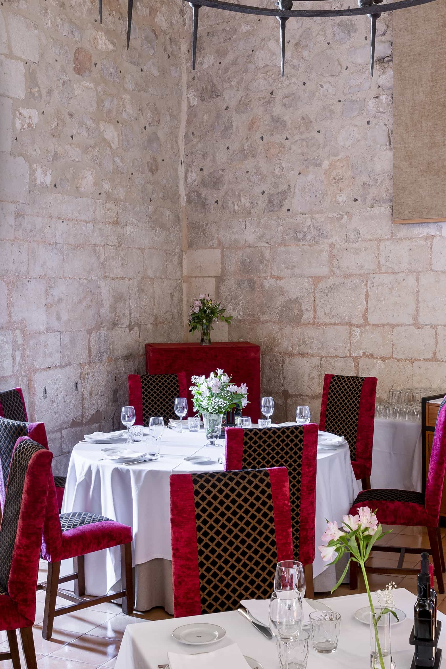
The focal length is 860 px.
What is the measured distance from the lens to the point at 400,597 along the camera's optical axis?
2445mm

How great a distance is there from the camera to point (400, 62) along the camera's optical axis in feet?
20.4

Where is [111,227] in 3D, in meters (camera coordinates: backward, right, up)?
(-6.72, -0.87, 0.84)

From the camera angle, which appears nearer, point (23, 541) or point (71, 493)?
point (23, 541)

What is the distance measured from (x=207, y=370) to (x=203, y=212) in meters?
1.62

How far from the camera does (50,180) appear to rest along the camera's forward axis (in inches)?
239

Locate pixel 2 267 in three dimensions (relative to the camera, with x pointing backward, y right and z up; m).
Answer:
(-5.68, -1.43, 0.45)

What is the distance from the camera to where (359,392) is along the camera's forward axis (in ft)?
17.2

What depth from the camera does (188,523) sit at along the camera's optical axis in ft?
8.57

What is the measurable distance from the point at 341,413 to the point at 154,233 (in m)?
2.68

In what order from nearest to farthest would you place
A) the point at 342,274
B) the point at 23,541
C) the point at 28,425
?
1. the point at 23,541
2. the point at 28,425
3. the point at 342,274

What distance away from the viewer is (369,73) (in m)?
6.64

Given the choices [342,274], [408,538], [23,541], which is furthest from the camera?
[342,274]

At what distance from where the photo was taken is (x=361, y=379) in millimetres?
5205

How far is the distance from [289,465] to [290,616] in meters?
1.58

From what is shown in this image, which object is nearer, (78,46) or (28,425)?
(28,425)

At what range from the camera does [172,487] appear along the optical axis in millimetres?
2595

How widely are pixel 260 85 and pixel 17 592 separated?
508cm

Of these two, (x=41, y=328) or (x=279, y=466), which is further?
(x=41, y=328)

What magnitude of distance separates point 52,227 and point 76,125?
0.82 m

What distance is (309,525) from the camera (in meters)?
3.40

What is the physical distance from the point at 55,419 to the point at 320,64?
3.42m

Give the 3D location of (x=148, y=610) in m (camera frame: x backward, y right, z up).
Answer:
(-4.30, -0.36, -1.34)
